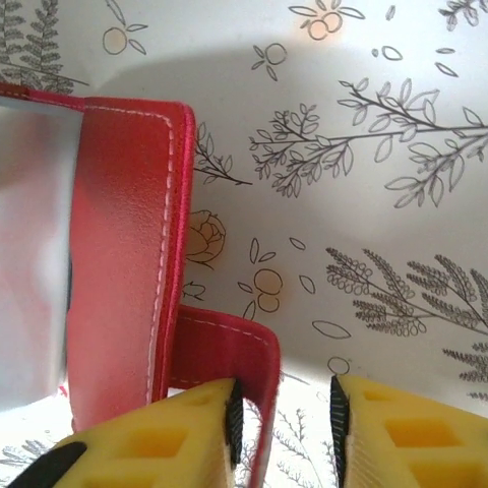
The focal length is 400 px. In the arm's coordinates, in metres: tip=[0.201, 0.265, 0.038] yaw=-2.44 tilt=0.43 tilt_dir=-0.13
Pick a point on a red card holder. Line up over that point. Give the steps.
Red card holder: pixel (138, 345)
Going straight down, the gripper lands at: (312, 352)
Error right in the image ≈ -0.032 m
Error up in the image ≈ 0.013 m
Image right, in the arm's axes = (cos(yaw), sin(yaw)) = (cos(-2.44), sin(-2.44)) = (-0.764, -0.645)
Image up, in the arm's axes = (-sin(yaw), cos(yaw)) = (0.645, -0.764)
Move = error right · image right + error up · image up = -0.032 · (-0.764, -0.645) + 0.013 · (0.645, -0.764) = (0.033, 0.011) m
New position = tip + move = (0.201, 0.265) + (0.033, 0.011) = (0.234, 0.276) m
Length of the move = √(0.033² + 0.011²) = 0.035 m
Lined up already (within 0.02 m)? 0.035 ≥ 0.02, so no
